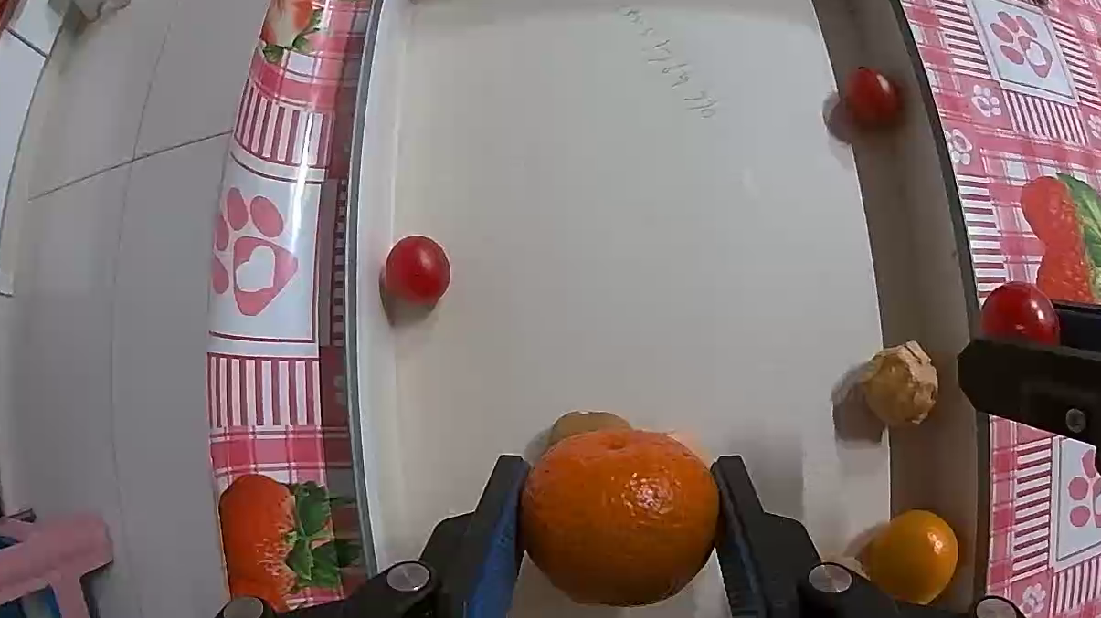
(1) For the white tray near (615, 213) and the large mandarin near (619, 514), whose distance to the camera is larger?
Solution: the white tray
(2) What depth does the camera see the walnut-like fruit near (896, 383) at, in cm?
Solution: 18.0 cm
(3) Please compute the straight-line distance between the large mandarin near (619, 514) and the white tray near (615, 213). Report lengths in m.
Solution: 0.129 m
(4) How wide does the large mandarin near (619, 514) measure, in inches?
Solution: 1.5 in
